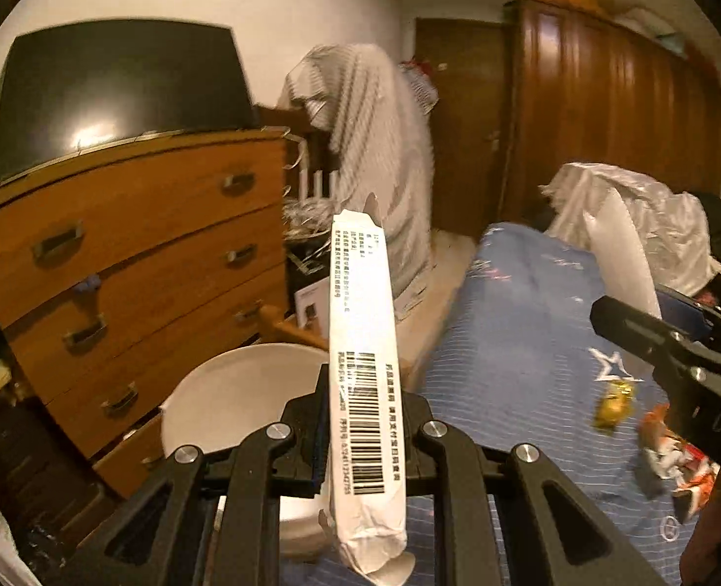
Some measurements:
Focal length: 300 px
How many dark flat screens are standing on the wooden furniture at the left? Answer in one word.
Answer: One
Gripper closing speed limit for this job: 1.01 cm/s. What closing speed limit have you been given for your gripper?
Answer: My gripper's closing speed limit is 1.01 cm/s.
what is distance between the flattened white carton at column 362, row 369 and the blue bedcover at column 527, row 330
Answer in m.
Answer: Estimated: 0.517 m.
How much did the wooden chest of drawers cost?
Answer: I can't tell its price from a photo.
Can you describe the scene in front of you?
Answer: I'm in a cluttered bedroom, with my gripper around a slim white carton printed with a barcode. A blue bedcover with a few crumpled wrappers on it is to the right, and a wooden chest of drawers with a dark screen on top is to the left. A closed door and a large wooden wardrobe stand at the back.
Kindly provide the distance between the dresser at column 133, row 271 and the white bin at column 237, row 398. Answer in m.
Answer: Around 0.324 m.
